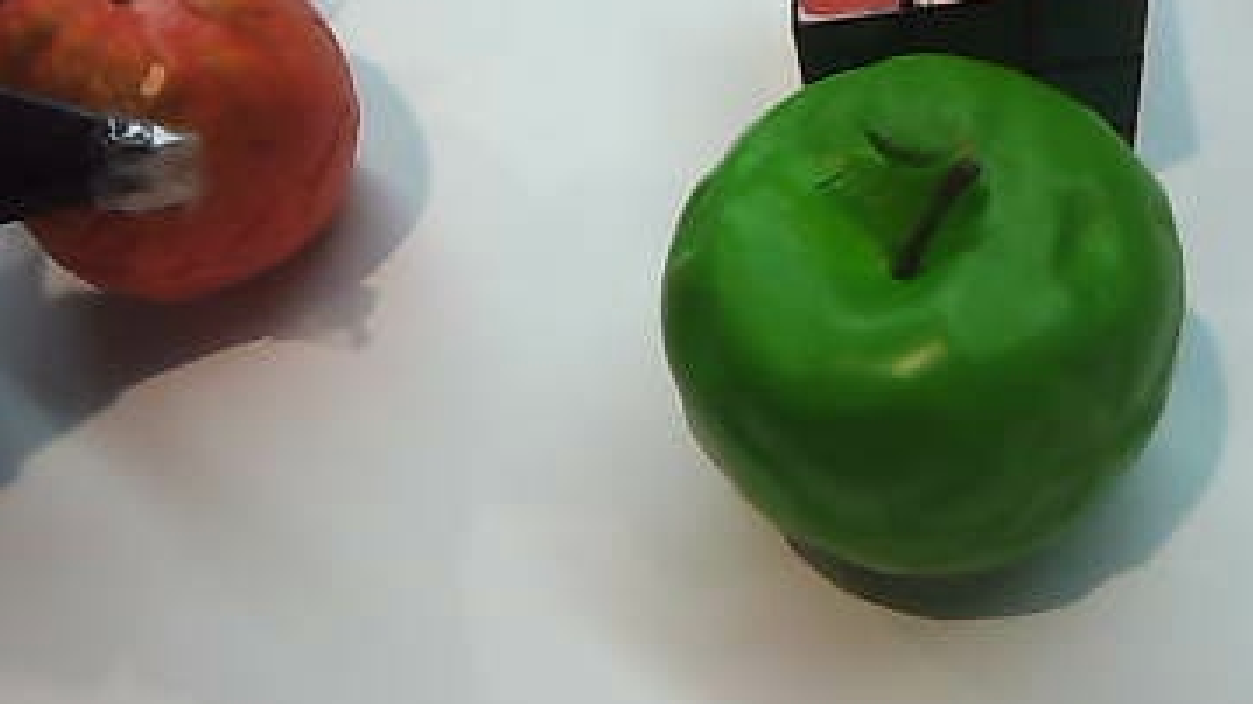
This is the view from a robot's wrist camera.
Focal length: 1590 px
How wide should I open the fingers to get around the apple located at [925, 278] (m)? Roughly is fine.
The apple located at [925, 278] measures 0.08 metres across.
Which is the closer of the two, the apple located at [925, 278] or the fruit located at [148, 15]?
Looking at the apple located at [925, 278] and the fruit located at [148, 15], the camera sits closer to the apple.
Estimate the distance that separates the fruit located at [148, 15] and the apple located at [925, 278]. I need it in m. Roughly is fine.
The vector from the fruit located at [148, 15] to the apple located at [925, 278] has a length of 0.16 metres.
